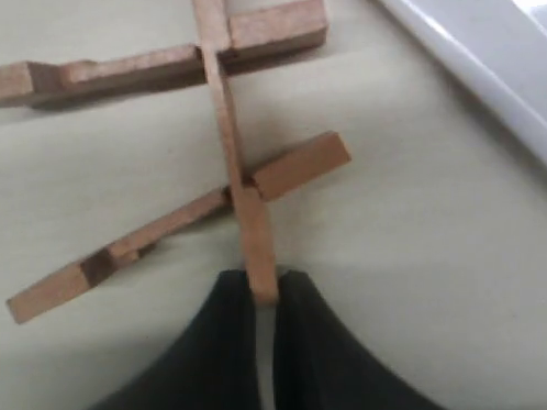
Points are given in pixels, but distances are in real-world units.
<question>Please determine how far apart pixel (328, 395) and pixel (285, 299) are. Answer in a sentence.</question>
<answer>The distance separating pixel (328, 395) and pixel (285, 299) is roughly 34 mm.</answer>
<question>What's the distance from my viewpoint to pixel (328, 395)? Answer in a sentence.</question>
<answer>The distance from the camera to pixel (328, 395) is 69 mm.</answer>
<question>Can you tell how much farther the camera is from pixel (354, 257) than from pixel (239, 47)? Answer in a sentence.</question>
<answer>The distance from the camera to pixel (354, 257) minus the distance to pixel (239, 47) comes out to 23 mm.</answer>
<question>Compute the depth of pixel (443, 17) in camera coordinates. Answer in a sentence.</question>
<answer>From the viewpoint of this photo, pixel (443, 17) is 113 mm away.</answer>
